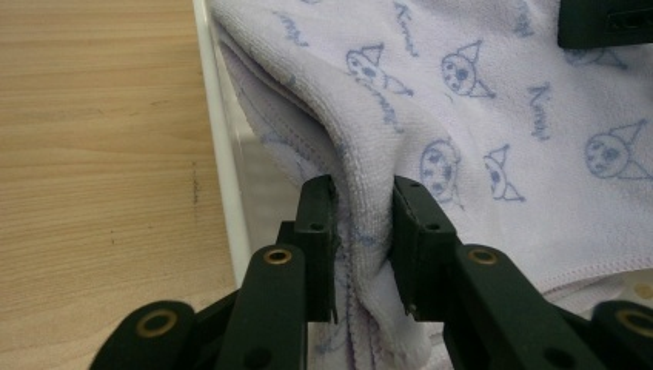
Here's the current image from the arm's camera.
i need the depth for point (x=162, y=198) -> Looks like 7.5 in.
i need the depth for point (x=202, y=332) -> Looks like 2.4 in.
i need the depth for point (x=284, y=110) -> Looks like 3.8 in.
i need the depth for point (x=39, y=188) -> Looks like 7.2 in.
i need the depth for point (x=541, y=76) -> Looks like 6.1 in.
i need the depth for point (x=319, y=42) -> Looks like 4.1 in.
